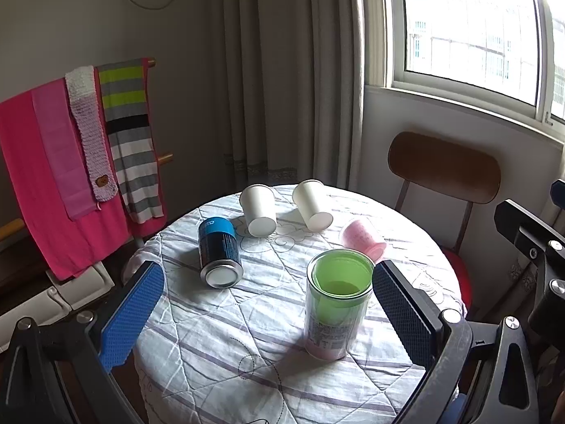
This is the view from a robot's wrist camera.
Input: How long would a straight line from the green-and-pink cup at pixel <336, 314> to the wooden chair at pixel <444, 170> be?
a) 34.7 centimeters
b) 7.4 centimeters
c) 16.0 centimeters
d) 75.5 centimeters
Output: d)
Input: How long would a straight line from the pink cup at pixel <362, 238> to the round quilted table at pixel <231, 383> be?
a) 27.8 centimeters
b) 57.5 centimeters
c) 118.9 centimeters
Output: a)
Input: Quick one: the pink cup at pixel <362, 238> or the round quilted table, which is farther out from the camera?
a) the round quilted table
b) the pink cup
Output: b)
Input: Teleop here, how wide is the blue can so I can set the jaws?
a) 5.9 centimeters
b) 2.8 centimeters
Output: a)
